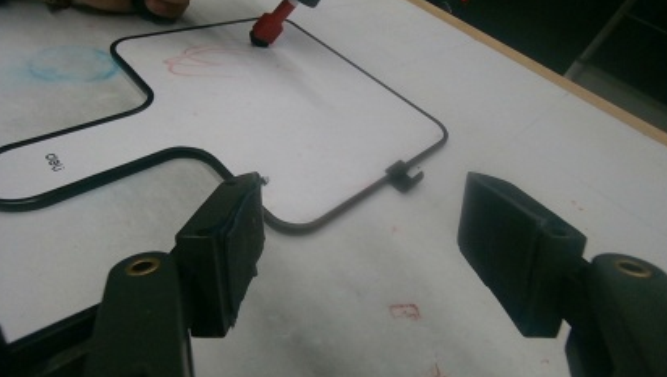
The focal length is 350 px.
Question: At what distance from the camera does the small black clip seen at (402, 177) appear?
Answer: 21.6 centimeters

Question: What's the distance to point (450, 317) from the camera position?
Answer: 16.2 centimeters

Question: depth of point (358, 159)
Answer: 21.7 centimeters

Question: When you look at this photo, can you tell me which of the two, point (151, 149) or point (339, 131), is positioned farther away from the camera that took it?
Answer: point (339, 131)

